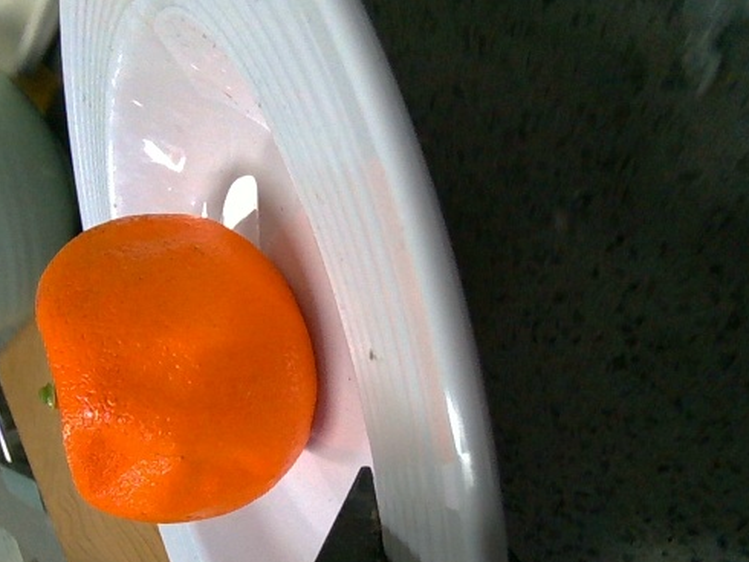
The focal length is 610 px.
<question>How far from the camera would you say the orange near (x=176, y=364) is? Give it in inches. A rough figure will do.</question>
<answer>approximately 5 inches</answer>
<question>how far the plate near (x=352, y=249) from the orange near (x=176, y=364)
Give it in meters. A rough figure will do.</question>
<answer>approximately 0.07 meters</answer>
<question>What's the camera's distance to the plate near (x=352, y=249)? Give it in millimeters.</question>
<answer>approximately 69 millimeters</answer>
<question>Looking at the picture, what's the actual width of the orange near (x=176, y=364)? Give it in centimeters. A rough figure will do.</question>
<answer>approximately 6 centimeters</answer>
